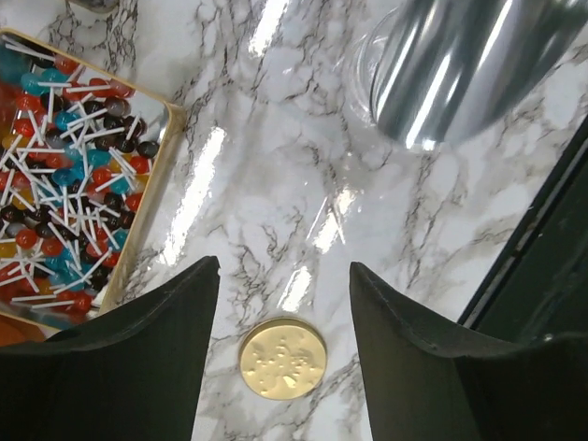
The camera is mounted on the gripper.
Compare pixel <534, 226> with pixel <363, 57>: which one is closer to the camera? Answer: pixel <363, 57>
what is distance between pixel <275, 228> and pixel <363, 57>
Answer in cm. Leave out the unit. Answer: 15.8
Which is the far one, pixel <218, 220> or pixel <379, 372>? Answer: pixel <218, 220>
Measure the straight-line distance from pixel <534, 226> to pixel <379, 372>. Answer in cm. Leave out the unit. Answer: 32.9
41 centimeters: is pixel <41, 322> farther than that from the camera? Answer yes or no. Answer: no
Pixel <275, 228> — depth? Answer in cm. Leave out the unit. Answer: 32.1
